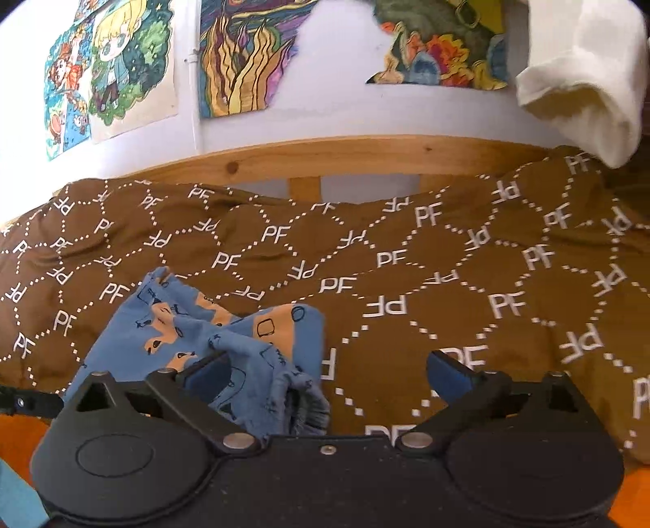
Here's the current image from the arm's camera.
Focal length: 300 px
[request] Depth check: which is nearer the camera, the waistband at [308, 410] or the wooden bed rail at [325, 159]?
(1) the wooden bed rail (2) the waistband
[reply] (2)
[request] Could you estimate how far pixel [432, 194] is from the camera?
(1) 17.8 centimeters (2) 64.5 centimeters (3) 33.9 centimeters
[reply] (3)
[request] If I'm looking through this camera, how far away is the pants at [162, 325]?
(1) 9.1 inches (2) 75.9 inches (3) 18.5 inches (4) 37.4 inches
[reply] (1)
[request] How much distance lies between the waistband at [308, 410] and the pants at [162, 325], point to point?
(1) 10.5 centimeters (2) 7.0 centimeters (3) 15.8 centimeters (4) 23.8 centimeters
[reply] (3)
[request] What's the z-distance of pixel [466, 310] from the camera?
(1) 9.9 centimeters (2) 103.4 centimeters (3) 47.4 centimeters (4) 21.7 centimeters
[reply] (4)
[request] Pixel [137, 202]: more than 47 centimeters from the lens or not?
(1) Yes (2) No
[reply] (2)
